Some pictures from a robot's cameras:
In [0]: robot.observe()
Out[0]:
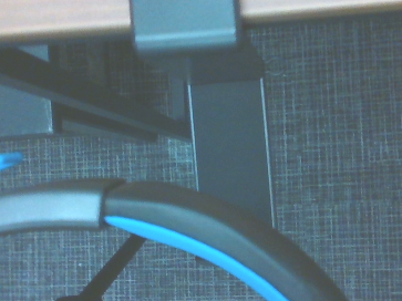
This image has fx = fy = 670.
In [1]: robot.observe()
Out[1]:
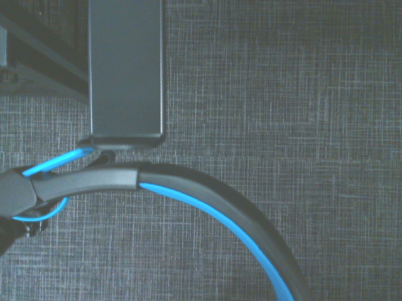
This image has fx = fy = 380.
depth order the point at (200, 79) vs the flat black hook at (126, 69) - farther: point at (200, 79)
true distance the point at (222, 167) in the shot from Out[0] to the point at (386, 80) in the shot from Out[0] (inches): 26.5
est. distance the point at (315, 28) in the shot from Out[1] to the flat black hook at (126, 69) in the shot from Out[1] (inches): 28.9
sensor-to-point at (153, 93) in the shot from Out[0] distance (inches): 39.4
